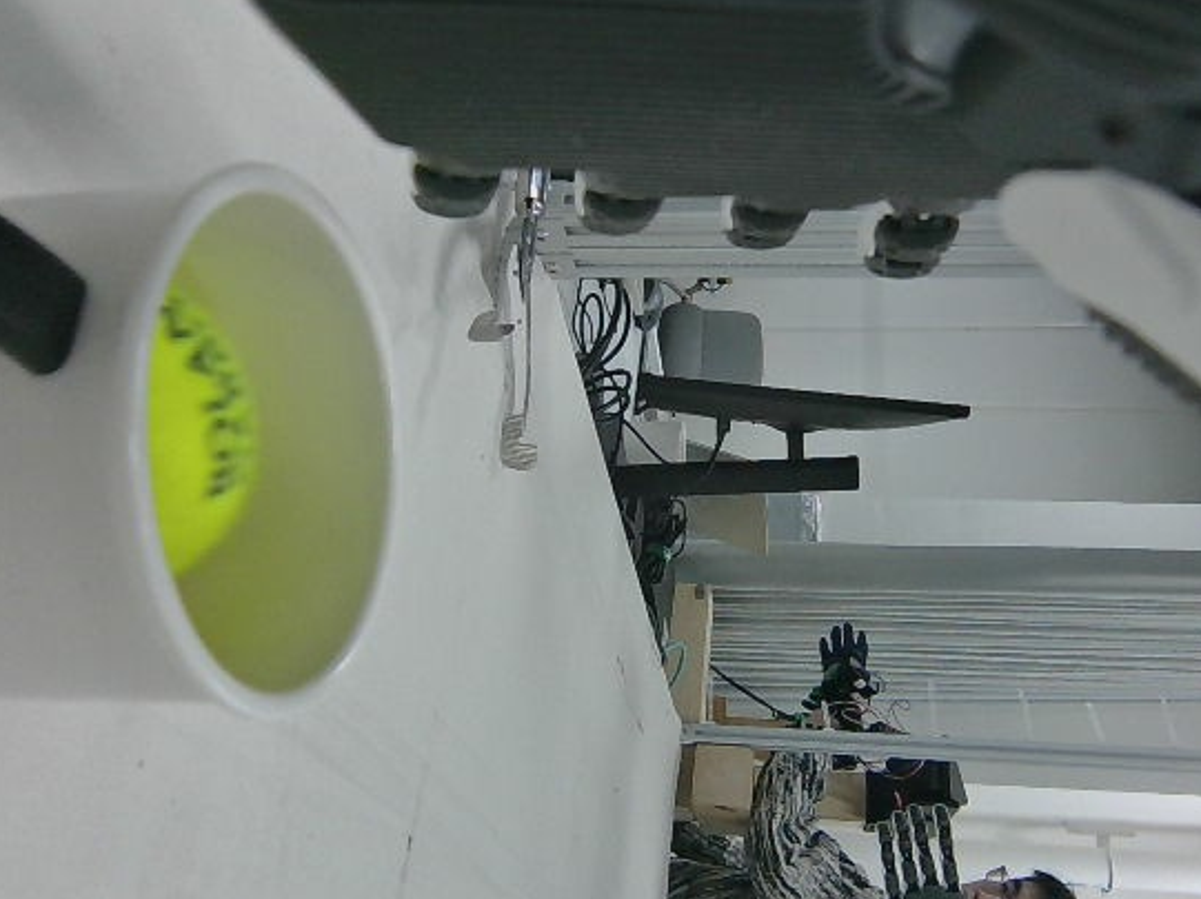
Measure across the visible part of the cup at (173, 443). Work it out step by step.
Real span: about 8.0 cm
Edges: (173, 189), (173, 698)
Span in the image = 698 - 189 = 509 px
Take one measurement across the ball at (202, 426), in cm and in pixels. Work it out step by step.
Real span: about 5.3 cm
Edges: (202, 305), (202, 560)
Span in the image = 560 - 305 = 255 px
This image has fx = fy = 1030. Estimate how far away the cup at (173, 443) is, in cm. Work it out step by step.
Distance from the camera = focal length * real span / span in the image = 1030 * 8.0 / 509 = 16.2 cm
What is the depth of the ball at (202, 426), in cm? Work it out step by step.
Distance from the camera = focal length * real span / span in the image = 1030 * 5.3 / 255 = 21.4 cm
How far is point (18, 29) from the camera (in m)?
0.235
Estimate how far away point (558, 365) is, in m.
0.773
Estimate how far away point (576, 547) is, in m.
0.859
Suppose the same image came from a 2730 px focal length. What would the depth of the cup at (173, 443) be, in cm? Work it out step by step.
Distance from the camera = focal length * real span / span in the image = 2730 * 8.0 / 509 = 42.9 cm
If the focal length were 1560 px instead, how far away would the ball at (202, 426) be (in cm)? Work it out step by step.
Distance from the camera = focal length * real span / span in the image = 1560 * 5.3 / 255 = 32.4 cm
